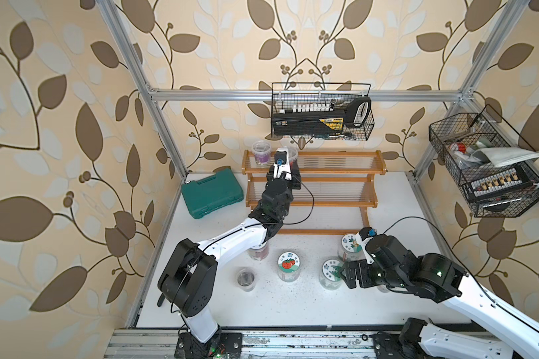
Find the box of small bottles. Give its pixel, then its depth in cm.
(513, 180), 66.2 cm
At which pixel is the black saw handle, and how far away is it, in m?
(354, 103), 0.840 m
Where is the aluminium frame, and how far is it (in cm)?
(151, 98), 93.7 cm
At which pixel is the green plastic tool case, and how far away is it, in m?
(212, 194), 1.115 m
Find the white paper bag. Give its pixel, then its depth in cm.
(499, 156), 64.9 cm
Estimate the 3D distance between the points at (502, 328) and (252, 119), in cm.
96.0
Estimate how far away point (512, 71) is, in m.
0.746
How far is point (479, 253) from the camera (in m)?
0.880
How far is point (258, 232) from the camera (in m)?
0.605
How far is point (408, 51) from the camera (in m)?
0.830
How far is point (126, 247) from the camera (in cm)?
85.1
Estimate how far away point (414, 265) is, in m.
0.513
